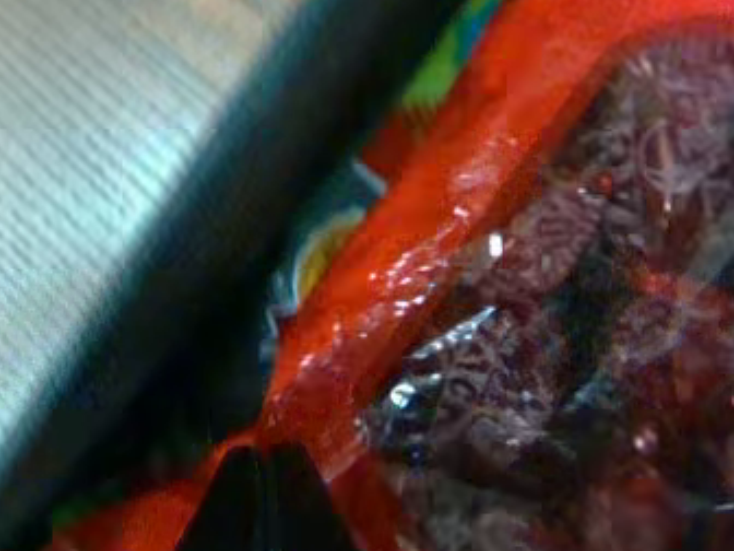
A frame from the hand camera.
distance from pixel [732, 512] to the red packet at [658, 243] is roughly 46 millimeters
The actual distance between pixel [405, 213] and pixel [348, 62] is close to 33 millimeters.
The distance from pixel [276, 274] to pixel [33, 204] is 59 millimeters.
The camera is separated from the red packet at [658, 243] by 124 millimeters.
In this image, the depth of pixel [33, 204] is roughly 148 millimeters.
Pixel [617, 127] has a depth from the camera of 122 millimeters.
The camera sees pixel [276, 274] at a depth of 136 millimeters.
